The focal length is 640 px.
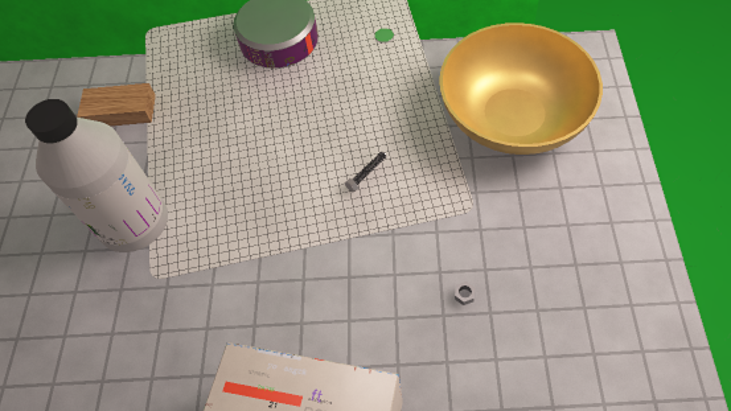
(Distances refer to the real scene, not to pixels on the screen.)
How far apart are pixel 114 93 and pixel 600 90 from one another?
0.473 meters

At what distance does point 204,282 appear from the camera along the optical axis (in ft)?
1.857

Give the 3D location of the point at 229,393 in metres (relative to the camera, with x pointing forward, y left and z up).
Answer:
(0.436, 0.089, -0.124)

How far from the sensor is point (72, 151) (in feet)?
1.582

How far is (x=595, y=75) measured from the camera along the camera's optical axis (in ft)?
1.923

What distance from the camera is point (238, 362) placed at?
446 millimetres

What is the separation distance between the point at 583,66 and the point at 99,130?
0.430m

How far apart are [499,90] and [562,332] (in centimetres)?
25.5

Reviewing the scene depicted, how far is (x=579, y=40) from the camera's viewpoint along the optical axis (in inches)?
26.46

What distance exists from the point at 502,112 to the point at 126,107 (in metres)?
0.371

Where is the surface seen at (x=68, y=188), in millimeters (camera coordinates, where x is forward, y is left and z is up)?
(494, 219, 13)

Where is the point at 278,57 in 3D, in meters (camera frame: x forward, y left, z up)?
(0.665, 0.088, 0.152)

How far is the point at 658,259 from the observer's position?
538mm

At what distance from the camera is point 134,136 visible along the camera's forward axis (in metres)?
0.653

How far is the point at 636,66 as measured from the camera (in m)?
1.624

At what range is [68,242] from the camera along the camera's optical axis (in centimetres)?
59.8
